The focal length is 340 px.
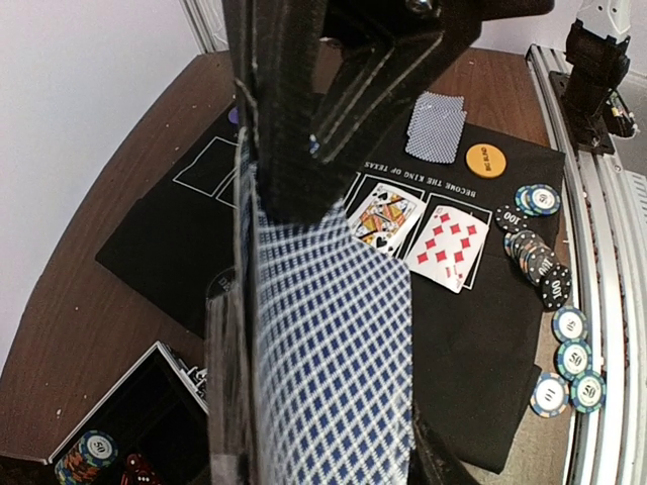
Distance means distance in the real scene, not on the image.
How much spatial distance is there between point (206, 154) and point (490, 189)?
1.206 feet

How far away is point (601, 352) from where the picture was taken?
24.3cm

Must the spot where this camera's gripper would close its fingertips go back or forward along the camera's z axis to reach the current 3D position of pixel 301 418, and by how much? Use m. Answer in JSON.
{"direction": "back", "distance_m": 0.035}

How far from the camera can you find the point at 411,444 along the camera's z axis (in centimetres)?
6.6

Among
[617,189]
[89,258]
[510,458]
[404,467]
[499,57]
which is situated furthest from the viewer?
[499,57]

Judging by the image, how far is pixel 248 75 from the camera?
6.6 cm

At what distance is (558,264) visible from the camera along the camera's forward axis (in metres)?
0.273

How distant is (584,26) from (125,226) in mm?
632

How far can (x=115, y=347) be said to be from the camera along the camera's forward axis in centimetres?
32.0

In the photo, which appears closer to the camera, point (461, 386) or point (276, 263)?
point (276, 263)

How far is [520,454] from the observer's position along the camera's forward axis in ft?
0.709

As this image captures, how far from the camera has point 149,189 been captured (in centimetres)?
44.0

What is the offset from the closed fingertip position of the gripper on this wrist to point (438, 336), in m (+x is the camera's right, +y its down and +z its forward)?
(0.089, 0.020, 0.182)

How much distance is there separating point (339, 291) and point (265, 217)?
2.3cm

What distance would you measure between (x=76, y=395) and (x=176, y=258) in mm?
212

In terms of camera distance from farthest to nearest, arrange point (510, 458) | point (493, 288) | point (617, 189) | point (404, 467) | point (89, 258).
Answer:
point (89, 258)
point (617, 189)
point (493, 288)
point (510, 458)
point (404, 467)

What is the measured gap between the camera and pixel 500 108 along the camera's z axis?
41.8 cm

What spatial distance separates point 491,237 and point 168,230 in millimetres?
359

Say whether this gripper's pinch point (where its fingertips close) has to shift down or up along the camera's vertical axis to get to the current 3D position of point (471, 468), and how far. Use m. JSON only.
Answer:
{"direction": "down", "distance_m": 0.120}

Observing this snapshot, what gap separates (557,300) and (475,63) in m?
0.432

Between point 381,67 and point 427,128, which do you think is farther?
point 427,128

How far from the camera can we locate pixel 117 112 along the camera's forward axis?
509mm

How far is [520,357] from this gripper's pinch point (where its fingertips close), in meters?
0.224

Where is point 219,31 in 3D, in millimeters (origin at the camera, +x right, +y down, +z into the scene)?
(-271, -525, 664)

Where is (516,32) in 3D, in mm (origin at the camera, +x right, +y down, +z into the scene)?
(355, -426, 500)

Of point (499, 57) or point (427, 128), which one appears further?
point (499, 57)

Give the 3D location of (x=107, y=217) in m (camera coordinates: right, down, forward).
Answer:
(-0.337, -0.051, 0.430)
